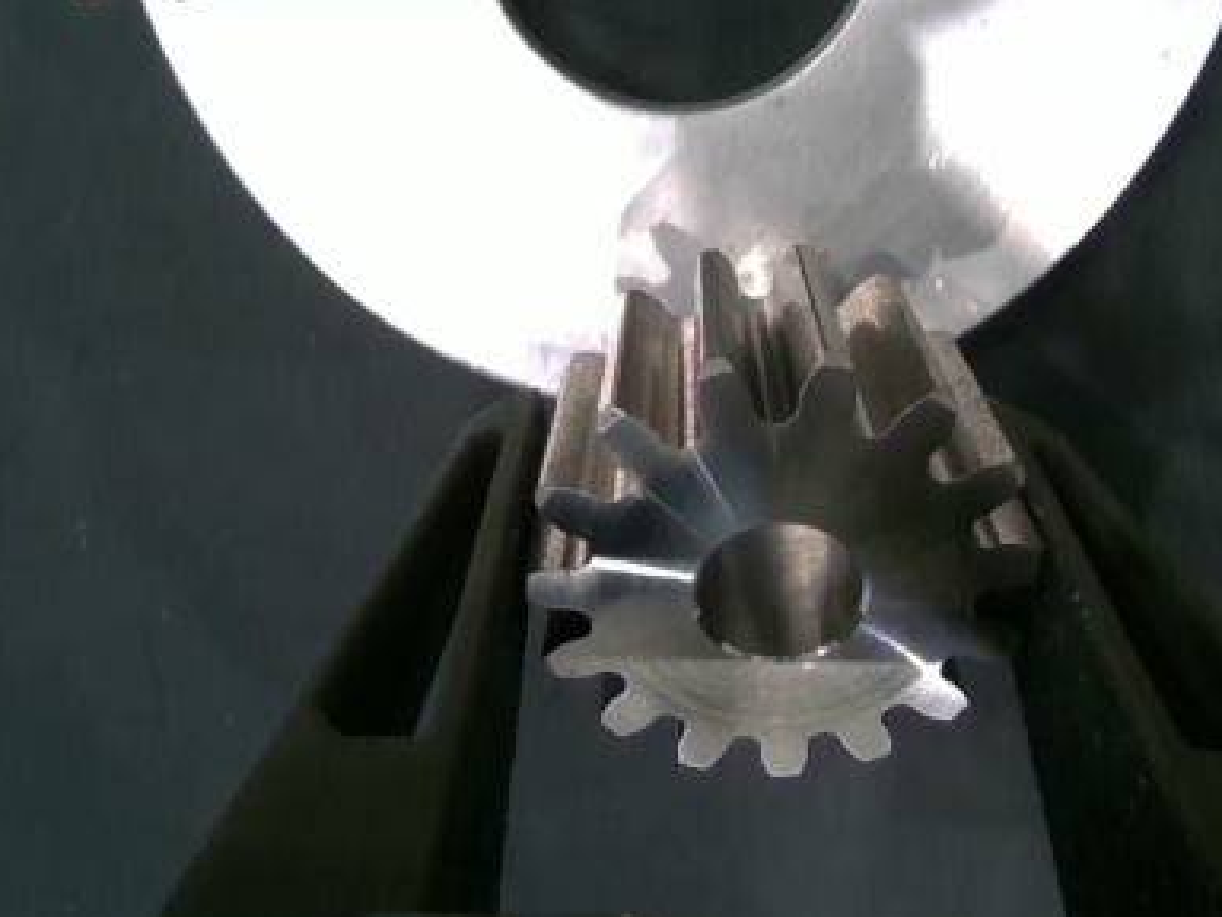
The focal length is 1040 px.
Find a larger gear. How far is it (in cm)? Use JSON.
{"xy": [768, 581], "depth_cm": 10.2}
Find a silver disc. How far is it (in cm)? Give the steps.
Position in the image: (704, 211)
Opposite edges: (214, 140), (1159, 140)
Size in pixels = 1159 - 214 = 945 px
Actual size: about 12.7 cm
Distance from the camera = focal length * actual size / size in pixels = 1040 * 12.7 / 945 = 14.0 cm
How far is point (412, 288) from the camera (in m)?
0.15
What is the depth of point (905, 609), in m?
0.10
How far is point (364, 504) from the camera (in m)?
0.17
